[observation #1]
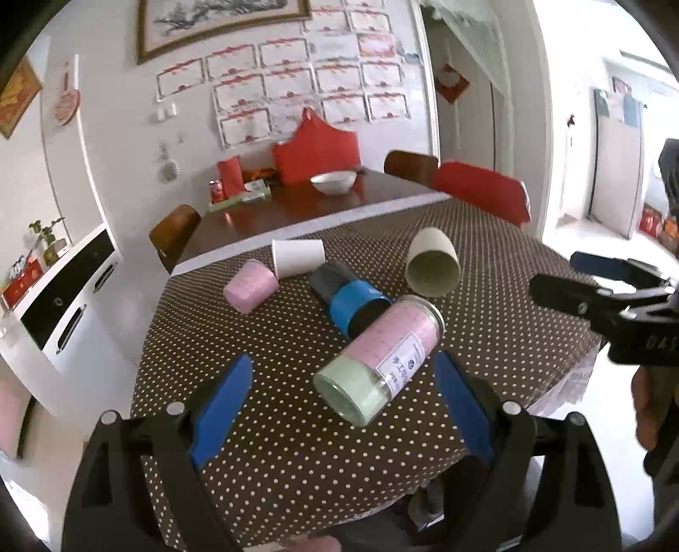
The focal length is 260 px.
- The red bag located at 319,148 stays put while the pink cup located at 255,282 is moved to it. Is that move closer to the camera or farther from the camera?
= farther
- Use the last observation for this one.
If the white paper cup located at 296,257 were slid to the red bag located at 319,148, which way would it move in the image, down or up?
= up
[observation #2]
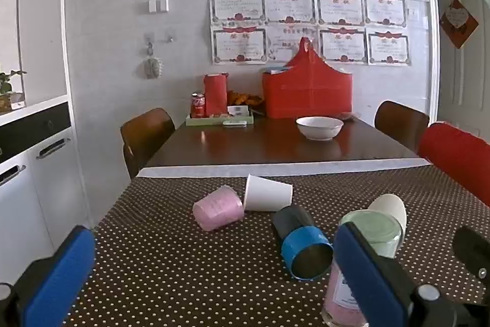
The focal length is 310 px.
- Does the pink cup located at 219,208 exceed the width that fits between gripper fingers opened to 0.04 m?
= Yes.
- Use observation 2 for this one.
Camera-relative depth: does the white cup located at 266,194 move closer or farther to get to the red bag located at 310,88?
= farther
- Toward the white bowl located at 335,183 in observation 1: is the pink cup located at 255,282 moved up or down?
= up
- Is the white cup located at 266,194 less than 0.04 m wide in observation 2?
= No.
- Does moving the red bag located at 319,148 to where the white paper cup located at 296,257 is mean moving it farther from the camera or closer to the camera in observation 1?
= closer
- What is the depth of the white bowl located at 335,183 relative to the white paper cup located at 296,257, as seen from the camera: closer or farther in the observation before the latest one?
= farther
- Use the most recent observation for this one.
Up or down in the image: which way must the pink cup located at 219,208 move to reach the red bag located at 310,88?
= up
